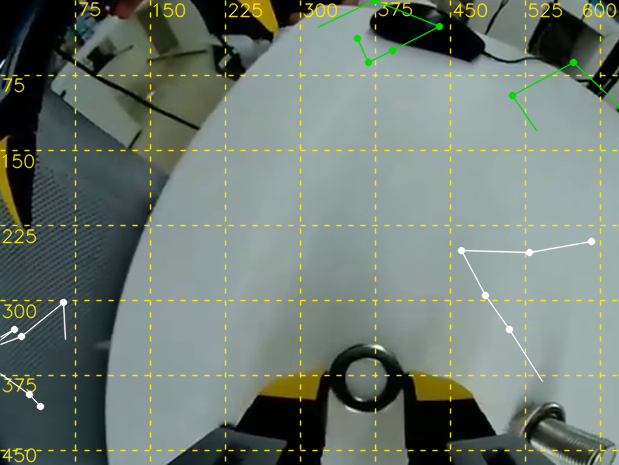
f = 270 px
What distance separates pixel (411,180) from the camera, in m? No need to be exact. 0.14 m
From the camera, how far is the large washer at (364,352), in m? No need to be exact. 0.12 m
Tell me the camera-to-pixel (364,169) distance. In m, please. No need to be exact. 0.15 m
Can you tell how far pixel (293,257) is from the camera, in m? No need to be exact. 0.14 m
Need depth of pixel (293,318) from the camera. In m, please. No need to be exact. 0.13 m
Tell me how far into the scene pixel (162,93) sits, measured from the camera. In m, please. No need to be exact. 1.27 m
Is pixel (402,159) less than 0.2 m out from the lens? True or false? True
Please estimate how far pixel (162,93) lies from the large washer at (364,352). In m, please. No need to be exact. 1.74 m
